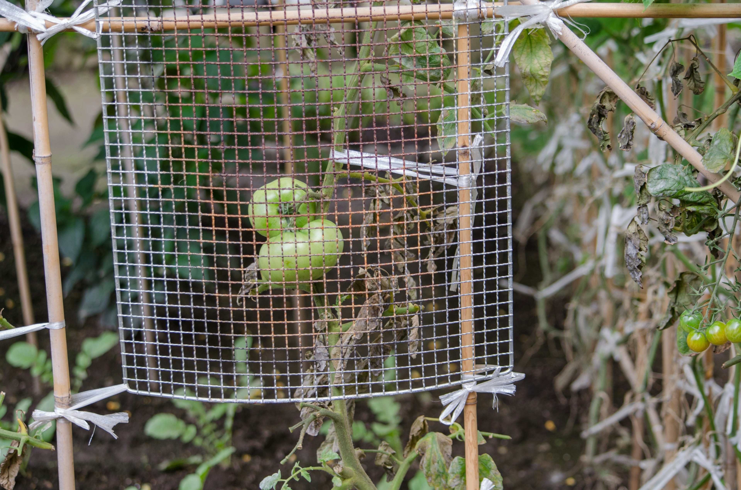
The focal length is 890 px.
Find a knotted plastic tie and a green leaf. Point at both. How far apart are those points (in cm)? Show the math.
Knotted plastic tie: pixel (84, 415), depth ≈ 75.1 cm
Green leaf: pixel (533, 59), depth ≈ 72.1 cm
Gap in the image plane ≈ 47.4 cm
Depth gap = 75.1 - 72.1 = 3.0 cm
Total distance = √(gap in the image plane² + depth gap²) = √(47.4² + 3.0²) = 47.5 cm
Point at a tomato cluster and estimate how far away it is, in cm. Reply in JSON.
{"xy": [292, 234], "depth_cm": 72.6}
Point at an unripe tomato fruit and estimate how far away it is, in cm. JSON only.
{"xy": [300, 254], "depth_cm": 72.2}
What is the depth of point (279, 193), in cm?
71.8
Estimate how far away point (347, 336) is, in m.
0.758
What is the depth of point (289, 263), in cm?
72.3
